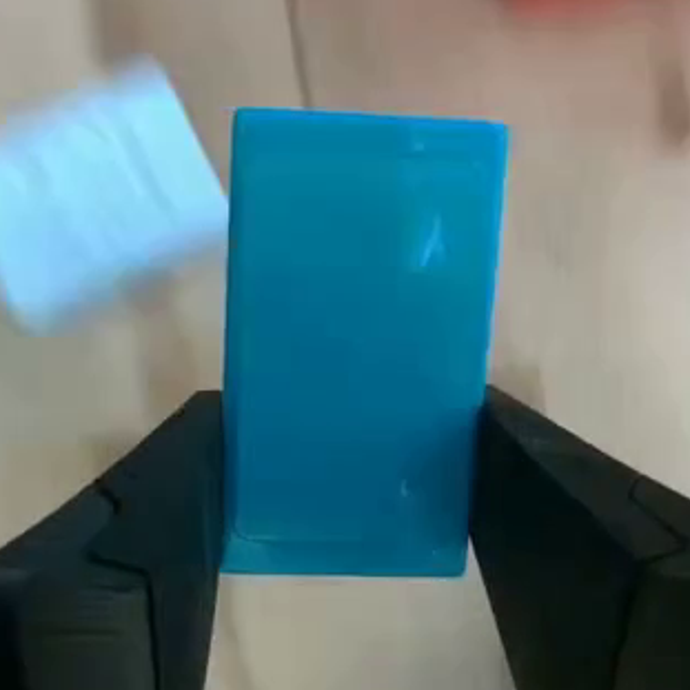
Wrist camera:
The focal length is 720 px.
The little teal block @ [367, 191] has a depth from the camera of 9.3 cm.
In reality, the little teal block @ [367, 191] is 3.5 cm wide.
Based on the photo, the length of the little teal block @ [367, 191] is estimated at 6.2 cm.
